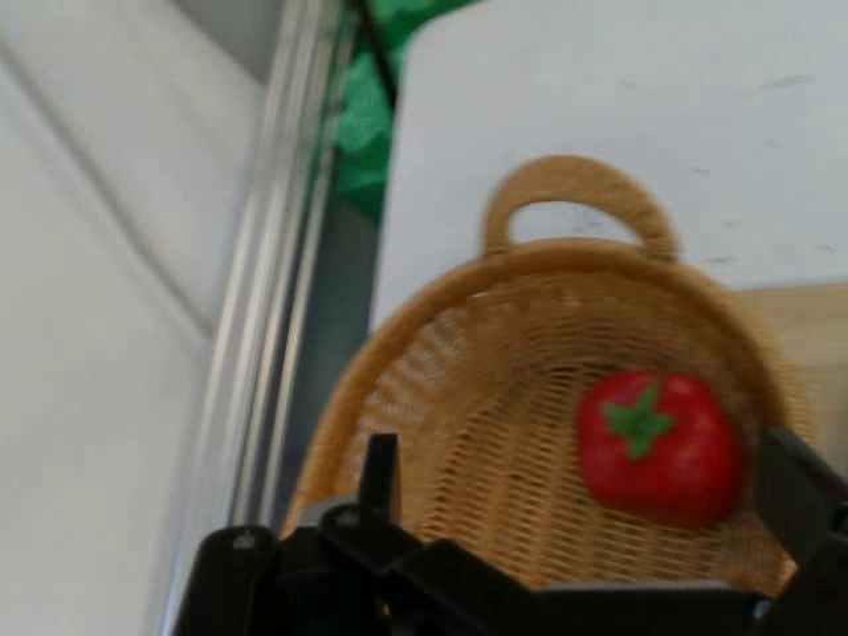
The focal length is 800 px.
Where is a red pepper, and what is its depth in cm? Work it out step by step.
Location: (659, 444)
Edges: (575, 449), (746, 449)
Apparent size = 746 − 575 = 171 px
Real size ≈ 7.9 cm
Distance from the camera = focal length × real size / apparent size = 800 × 7.9 / 171 = 37.0 cm
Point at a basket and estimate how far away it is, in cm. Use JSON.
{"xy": [437, 412], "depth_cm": 50.5}
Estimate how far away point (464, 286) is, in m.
0.48
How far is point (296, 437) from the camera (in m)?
0.72
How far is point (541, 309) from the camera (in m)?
0.49
